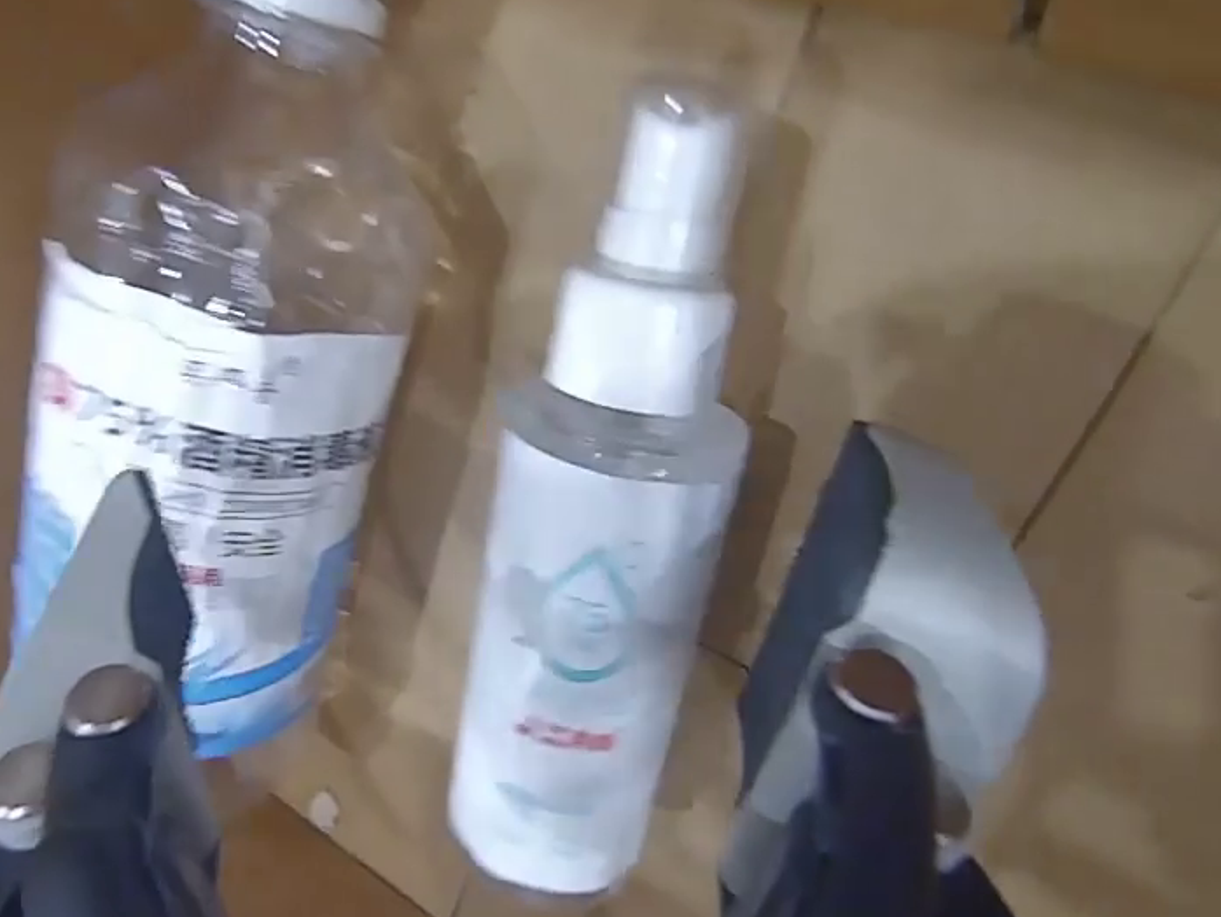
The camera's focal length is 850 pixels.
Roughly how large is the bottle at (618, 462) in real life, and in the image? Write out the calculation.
Real size ~ 12.8 cm
Edges: (562, 895), (668, 87)
Apparent size = sqrt((668 - 562)**2 + (895 - 87)**2) = 815 px
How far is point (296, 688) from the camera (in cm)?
17.2
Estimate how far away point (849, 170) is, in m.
0.123
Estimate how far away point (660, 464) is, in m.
0.117
